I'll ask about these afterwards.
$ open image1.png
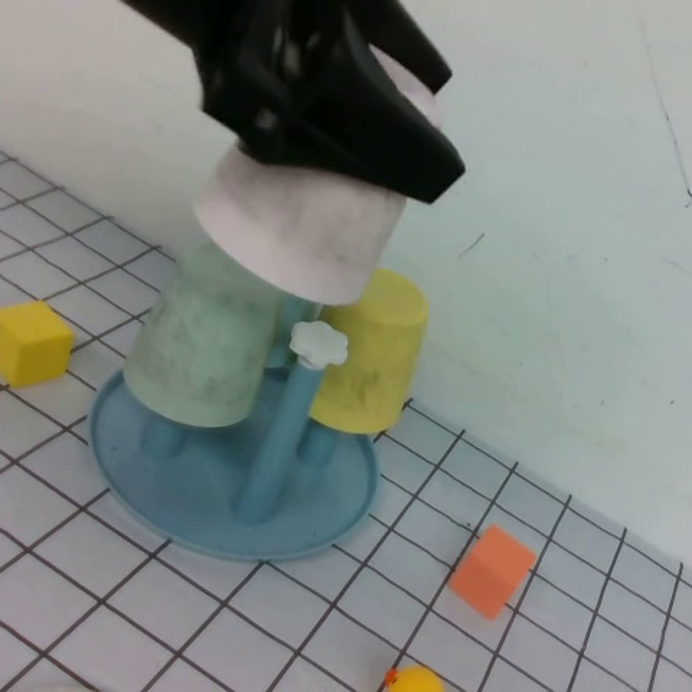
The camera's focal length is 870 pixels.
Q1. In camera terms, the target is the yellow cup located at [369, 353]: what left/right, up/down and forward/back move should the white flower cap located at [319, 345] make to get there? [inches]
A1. Right 0.7 inches, then down 0.2 inches, then forward 2.0 inches.

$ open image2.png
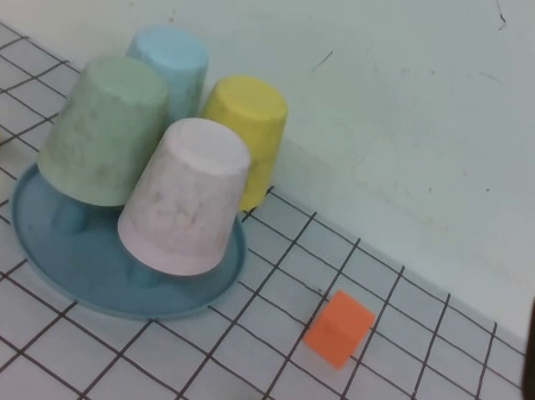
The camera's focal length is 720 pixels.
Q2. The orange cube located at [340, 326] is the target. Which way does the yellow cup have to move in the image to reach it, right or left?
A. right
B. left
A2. A.

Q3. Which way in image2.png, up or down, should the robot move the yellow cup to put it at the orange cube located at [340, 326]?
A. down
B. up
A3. A.

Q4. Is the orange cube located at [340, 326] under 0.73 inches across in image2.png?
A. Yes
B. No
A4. B.

